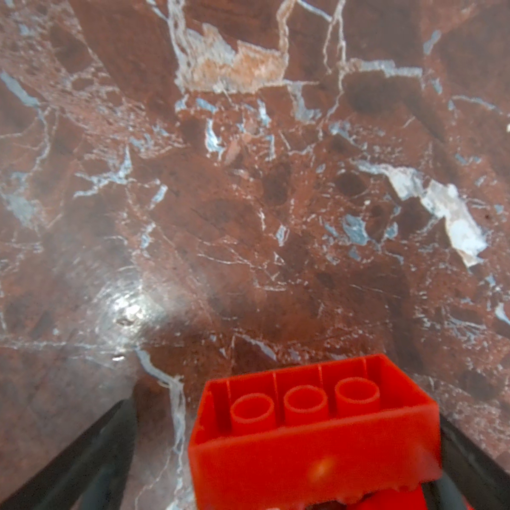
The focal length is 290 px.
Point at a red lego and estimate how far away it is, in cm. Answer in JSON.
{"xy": [318, 432], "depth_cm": 6.6}
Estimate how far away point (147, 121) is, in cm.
9.2
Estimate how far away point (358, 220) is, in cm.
10.0
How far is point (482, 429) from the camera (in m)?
0.110
